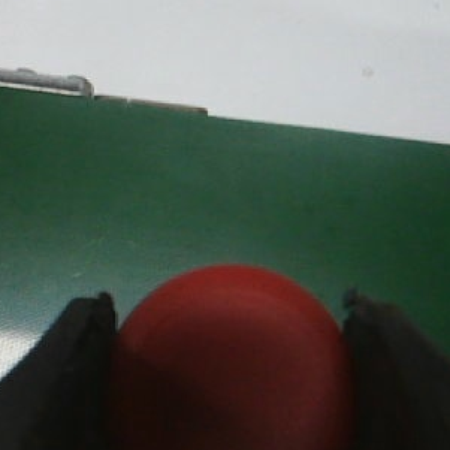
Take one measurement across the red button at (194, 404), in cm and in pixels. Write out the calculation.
Physical size: about 3.8 cm
Edge pixels: (106, 404), (352, 404)
Apparent size = 352 - 106 = 246 px
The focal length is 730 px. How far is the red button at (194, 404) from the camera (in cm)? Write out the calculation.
Depth = focal length * physical size / apparent size = 730 * 3.8 / 246 = 11.3 cm
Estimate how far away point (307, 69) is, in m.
0.290
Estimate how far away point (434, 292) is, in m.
0.199
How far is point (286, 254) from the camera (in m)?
0.199
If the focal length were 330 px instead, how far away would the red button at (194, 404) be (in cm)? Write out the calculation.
Depth = focal length * physical size / apparent size = 330 * 3.8 / 246 = 5.1 cm
